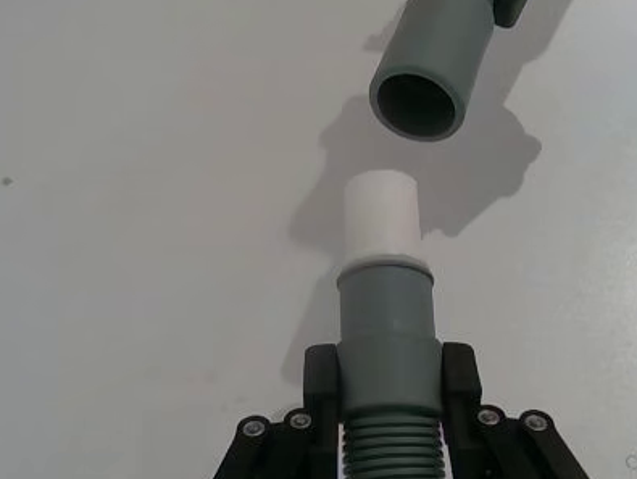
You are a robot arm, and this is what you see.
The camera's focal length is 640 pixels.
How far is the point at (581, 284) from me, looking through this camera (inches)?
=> 9.4 in
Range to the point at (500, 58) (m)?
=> 0.309 m
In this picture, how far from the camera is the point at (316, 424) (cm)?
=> 14.1 cm
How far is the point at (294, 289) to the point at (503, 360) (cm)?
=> 9.6 cm
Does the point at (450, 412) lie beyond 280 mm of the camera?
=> No
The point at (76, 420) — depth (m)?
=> 0.251 m
